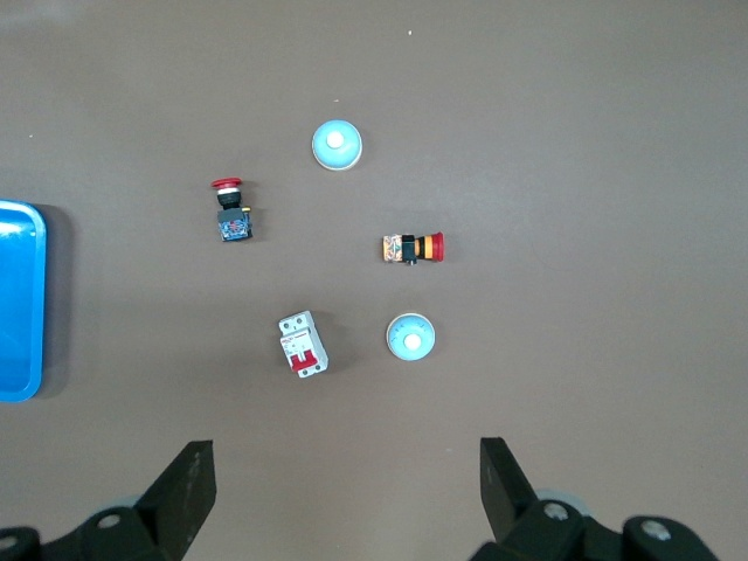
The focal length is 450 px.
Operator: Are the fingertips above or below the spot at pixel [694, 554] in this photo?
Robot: above
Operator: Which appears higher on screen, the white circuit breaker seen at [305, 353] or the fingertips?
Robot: the white circuit breaker seen at [305, 353]
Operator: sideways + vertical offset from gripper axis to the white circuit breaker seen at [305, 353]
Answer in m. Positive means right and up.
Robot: -0.072, -0.071
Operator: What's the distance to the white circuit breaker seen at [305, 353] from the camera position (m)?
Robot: 0.548
